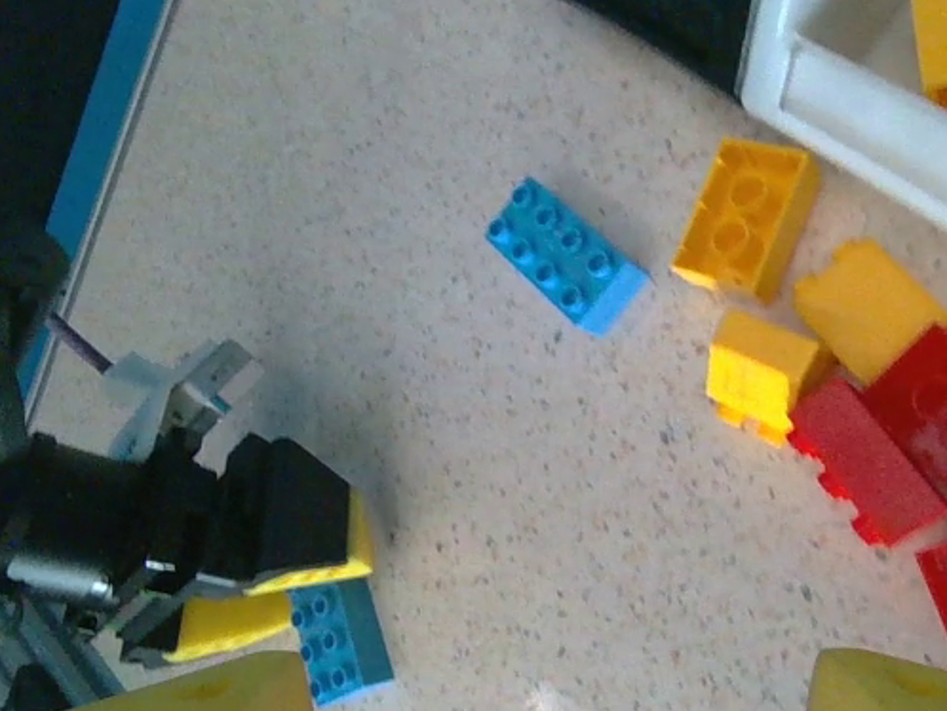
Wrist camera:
Tell me whether the jaws would still fall short of the blue lego near (567, 255) once pushed 30 centimetres along their axis.
Answer:
No
From the jaws, how far left or right is the blue lego near (567, 255) (centimetres)?
Answer:
Right by 0.6 centimetres
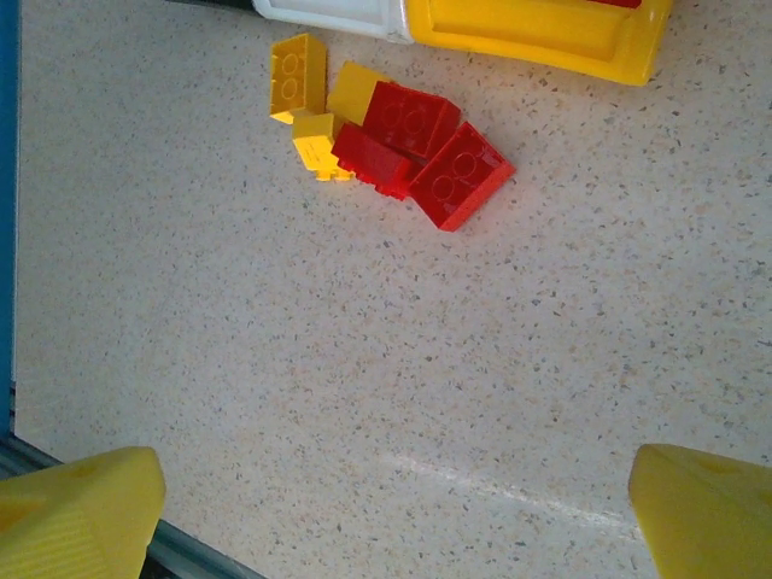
Tell me whether the jaws would still fall short of the orange-yellow bin near (542, 29) once pushed 8.5 centimetres along their axis.
Answer:
Yes
From the jaws, how far left or right is the orange-yellow bin near (542, 29) (centimetres)?
Answer:
Right by 6.5 centimetres
